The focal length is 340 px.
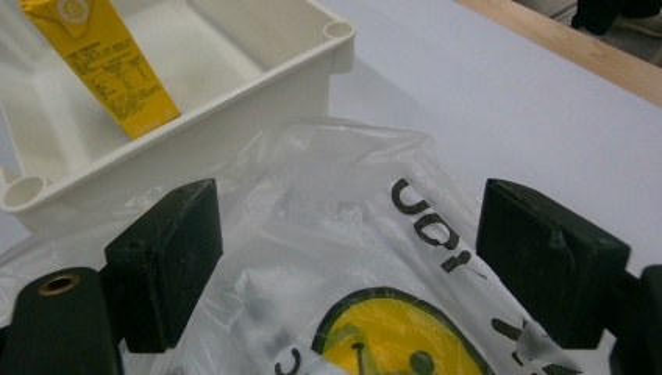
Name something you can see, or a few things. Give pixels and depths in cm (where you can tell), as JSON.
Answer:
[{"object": "crumpled clear plastic bag", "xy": [352, 258]}, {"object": "yellow juice carton", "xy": [102, 66], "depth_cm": 21.3}, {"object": "white tray", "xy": [258, 110], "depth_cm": 18.8}]

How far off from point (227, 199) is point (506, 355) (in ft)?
0.544

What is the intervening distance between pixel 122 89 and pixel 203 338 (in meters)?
0.173

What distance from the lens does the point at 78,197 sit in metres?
0.151

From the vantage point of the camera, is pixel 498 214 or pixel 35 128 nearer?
pixel 498 214

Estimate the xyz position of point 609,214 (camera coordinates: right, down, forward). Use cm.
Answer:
(17.3, 1.7, 20.8)

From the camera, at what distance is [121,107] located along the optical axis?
0.777ft

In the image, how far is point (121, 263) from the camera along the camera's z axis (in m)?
0.063

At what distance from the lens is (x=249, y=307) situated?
17.8 centimetres

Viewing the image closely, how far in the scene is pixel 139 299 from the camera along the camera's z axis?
0.065m

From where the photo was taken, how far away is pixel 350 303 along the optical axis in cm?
17.8

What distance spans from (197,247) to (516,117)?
0.835 ft

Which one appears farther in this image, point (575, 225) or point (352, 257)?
point (352, 257)

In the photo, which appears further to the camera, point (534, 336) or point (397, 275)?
point (397, 275)

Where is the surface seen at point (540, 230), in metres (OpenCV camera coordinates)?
(0.047, 0.010, 0.075)

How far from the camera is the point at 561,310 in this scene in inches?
2.79

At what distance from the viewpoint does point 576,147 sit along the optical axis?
23.8 cm

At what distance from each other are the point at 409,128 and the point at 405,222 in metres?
0.082
